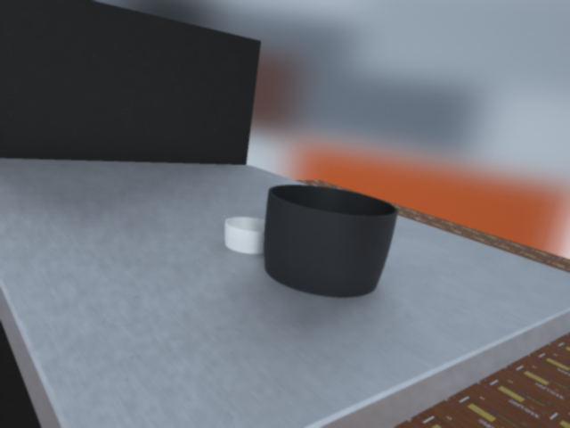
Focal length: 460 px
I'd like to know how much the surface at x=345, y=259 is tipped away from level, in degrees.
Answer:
86
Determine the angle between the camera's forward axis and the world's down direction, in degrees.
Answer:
76
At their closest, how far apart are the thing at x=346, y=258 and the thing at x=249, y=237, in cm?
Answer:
0.7
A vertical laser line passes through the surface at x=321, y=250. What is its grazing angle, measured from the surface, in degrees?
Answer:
3
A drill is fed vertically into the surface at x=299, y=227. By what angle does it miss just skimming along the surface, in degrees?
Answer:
1
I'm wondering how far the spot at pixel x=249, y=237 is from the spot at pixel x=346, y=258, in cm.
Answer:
11.8
